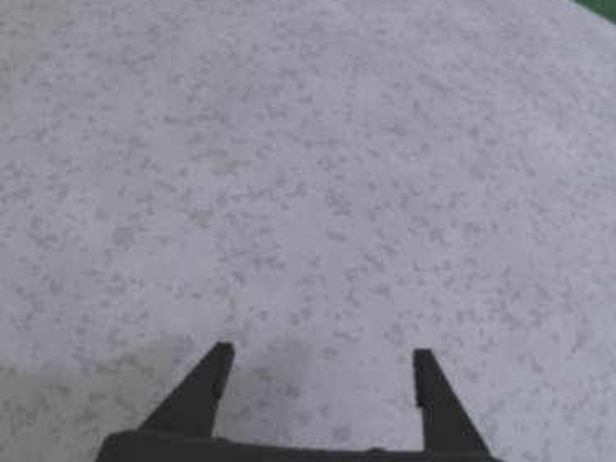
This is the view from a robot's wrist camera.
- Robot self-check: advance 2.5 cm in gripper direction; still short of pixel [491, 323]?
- Yes
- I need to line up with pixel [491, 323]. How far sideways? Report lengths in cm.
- Right: 7.1 cm
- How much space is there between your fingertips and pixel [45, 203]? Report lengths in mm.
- 136 mm
